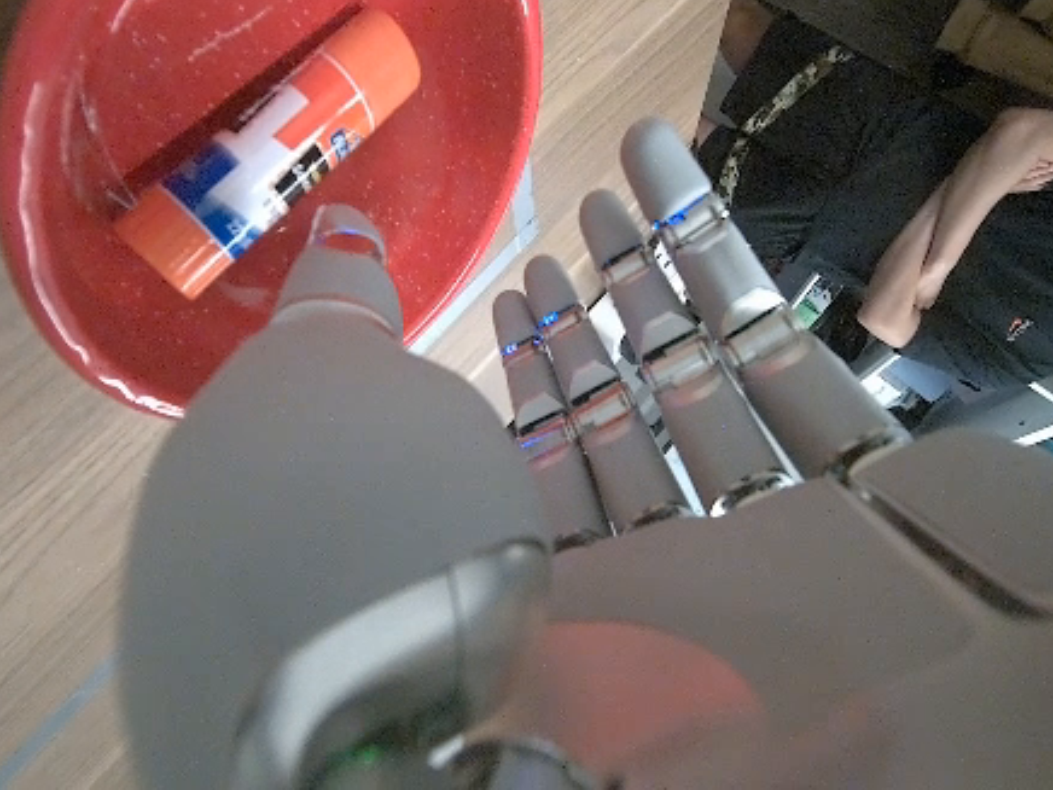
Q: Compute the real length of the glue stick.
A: 4 inches
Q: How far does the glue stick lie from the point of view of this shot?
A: 6 inches
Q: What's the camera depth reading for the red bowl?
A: 8 inches
